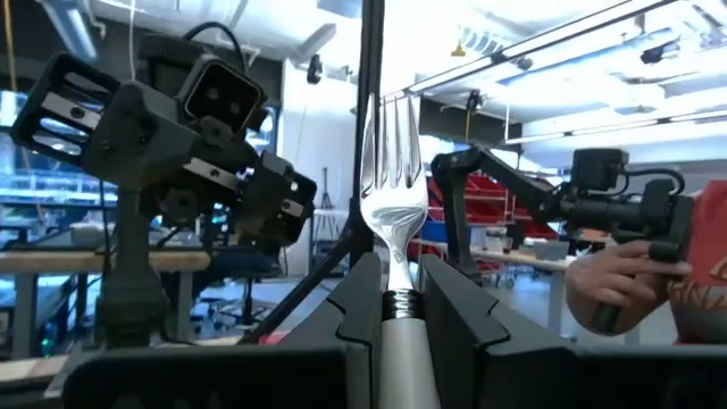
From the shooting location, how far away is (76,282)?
2.282 metres

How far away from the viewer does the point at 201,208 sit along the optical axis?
0.829ft

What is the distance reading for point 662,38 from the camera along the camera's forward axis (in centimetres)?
339.7

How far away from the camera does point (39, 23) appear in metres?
3.429

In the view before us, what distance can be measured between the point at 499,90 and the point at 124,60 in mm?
4425

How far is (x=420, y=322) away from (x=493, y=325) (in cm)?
2.2

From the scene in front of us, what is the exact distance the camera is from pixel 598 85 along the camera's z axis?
4365mm

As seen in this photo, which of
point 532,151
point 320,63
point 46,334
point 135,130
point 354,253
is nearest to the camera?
point 135,130

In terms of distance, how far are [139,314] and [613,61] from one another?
15.656ft

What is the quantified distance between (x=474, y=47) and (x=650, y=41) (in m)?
1.670

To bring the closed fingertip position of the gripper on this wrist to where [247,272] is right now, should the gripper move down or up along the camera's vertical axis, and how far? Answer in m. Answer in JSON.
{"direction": "down", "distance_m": 0.389}

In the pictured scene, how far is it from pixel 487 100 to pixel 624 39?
1989 millimetres

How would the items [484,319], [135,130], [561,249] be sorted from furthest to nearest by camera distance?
1. [561,249]
2. [135,130]
3. [484,319]

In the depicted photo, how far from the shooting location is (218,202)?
26.6cm

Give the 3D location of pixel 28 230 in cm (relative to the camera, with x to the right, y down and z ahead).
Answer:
(-281.3, 18.3, 302.7)

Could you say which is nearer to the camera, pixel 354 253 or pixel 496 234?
pixel 354 253

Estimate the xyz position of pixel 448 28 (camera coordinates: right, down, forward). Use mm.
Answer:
(778, -1725, 3527)

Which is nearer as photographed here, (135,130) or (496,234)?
(135,130)

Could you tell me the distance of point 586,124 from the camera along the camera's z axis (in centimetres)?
486.5

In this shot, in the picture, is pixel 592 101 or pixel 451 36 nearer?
pixel 451 36

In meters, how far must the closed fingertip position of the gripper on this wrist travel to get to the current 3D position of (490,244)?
3.482

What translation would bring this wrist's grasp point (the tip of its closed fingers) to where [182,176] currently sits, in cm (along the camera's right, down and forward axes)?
(-13.3, -4.0, 13.3)

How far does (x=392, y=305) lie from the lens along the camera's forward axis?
0.279ft

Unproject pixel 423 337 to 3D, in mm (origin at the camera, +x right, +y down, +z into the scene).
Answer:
(12, 28, 80)

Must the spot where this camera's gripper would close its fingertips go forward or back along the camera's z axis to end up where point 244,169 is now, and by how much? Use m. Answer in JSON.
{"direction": "forward", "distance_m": 0.155}

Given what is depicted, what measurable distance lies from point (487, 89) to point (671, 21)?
2.129 m

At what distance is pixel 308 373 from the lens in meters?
0.036
